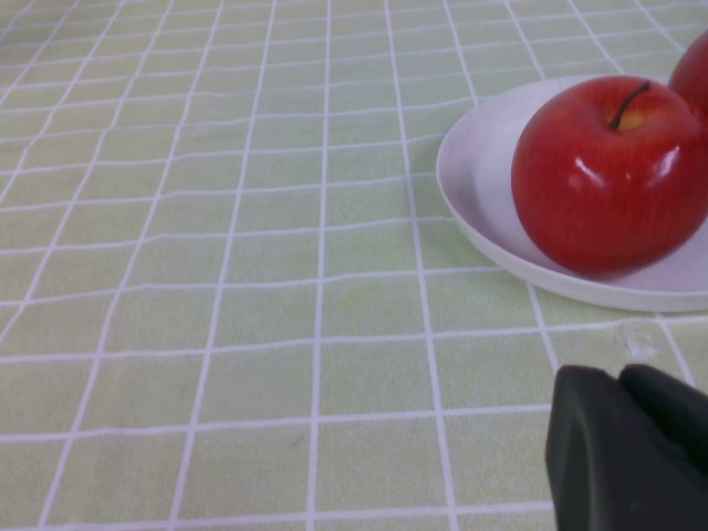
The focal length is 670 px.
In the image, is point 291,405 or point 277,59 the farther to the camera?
point 277,59

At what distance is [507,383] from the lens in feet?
0.877

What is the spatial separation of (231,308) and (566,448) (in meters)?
0.227

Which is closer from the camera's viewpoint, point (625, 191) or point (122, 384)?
point (625, 191)

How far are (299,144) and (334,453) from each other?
0.222 meters

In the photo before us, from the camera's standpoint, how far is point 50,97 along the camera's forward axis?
0.486m

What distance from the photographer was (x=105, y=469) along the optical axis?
0.254 m

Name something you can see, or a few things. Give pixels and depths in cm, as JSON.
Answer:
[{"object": "apple", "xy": [608, 178], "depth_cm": 25.3}]

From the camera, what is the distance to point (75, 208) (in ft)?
1.249

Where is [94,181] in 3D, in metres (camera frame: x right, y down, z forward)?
(-0.151, -0.058, 0.400)

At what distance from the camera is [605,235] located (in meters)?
0.265

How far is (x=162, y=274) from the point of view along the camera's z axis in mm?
333

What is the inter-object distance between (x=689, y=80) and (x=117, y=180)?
308 mm

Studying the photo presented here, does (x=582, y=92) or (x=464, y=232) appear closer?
(x=582, y=92)

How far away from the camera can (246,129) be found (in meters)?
0.431

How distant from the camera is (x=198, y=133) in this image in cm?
43.3

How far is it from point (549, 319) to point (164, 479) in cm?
17.0

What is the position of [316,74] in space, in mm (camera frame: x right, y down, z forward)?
(-24, -147, 482)
